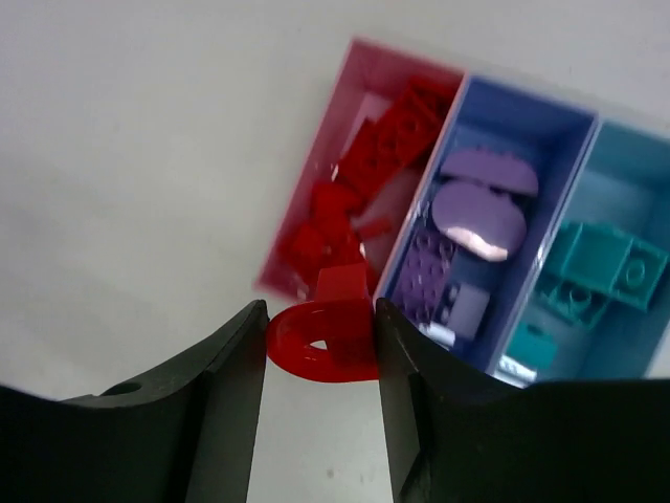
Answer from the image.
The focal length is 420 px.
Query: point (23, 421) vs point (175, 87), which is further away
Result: point (175, 87)
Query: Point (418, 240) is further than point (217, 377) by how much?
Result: 0.198 m
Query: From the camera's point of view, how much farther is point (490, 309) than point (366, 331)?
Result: 0.134 m
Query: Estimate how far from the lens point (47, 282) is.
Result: 0.369 m
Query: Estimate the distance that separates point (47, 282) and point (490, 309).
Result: 0.375 m
